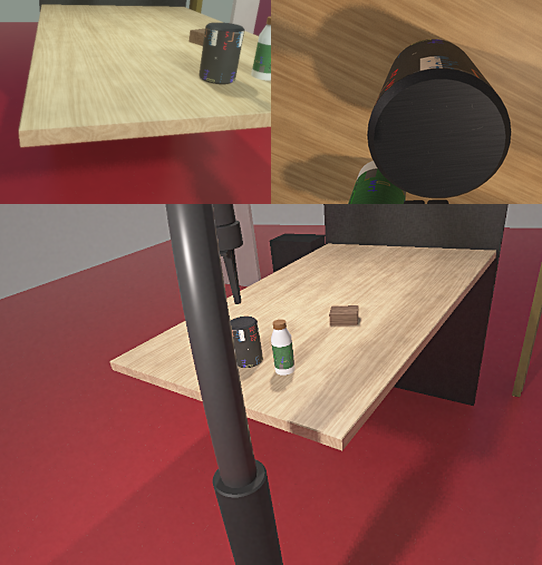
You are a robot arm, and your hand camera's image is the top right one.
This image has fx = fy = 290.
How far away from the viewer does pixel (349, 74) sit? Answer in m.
0.249 m
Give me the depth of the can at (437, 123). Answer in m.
0.141 m
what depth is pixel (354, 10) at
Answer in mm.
231 mm
